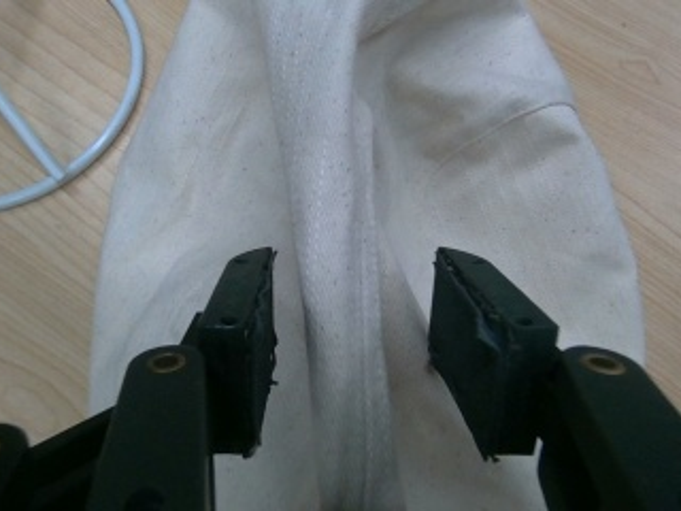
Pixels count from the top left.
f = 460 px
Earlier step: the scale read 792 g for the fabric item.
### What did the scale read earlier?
792 g

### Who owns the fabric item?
The photo can't show who owns it.

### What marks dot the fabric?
Specks

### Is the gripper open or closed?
The gripper is open.

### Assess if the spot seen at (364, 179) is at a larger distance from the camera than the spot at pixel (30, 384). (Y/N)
N

